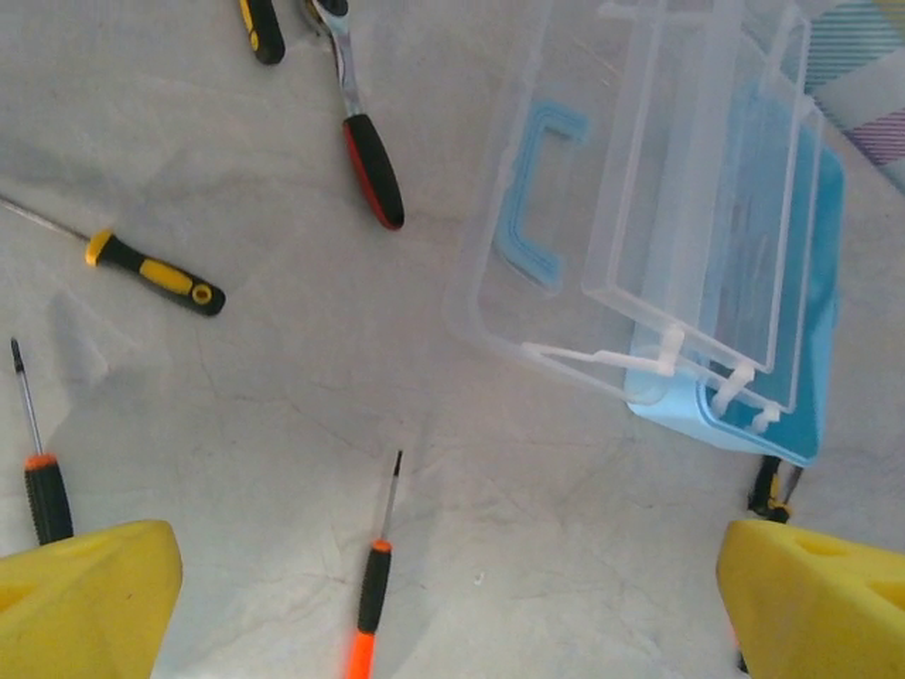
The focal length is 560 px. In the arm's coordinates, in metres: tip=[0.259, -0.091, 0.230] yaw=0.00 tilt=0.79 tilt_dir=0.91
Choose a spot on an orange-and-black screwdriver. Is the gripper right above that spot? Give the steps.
Orange-and-black screwdriver: pixel (375, 580)
Spot straight below the gripper: (219, 466)
Error right in the image ≈ 0.080 m
Error up in the image ≈ -0.063 m
Image right, in the arm's axes = (cos(yaw), sin(yaw)) = (cos(0.00), sin(0.00)) = (1.000, 0.000)
Image up, in the arm's axes = (-sin(yaw), cos(yaw)) = (0.000, 1.000)
Move = error right × image right + error up × image up = 0.080 × (1.000, 0.000) + (-0.063) × (0.000, 1.000) = (0.080, -0.063) m
New position = tip + move = (0.259, -0.091) + (0.080, -0.063) = (0.339, -0.154) m
Distance to move = √(0.080² + (-0.063)²) = 0.102 m
Lined up (within 0.02 m)? 0.102 ≥ 0.02, so no
